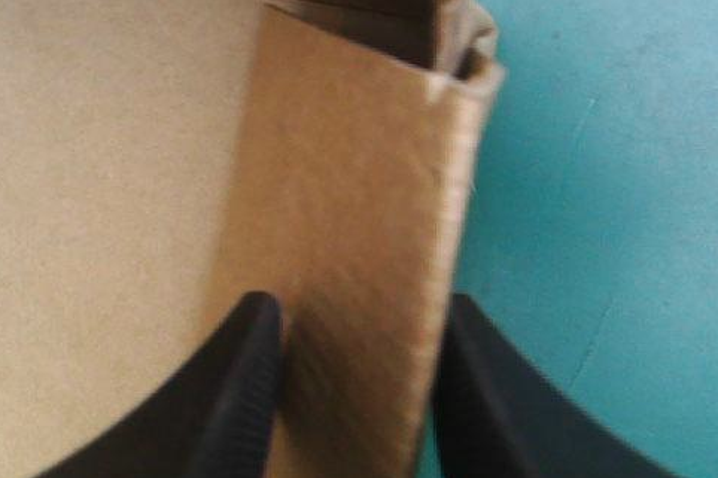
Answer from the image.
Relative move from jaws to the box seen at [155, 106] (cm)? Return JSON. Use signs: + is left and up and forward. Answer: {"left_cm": 5.4, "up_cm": 1.4, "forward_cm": 8.9}
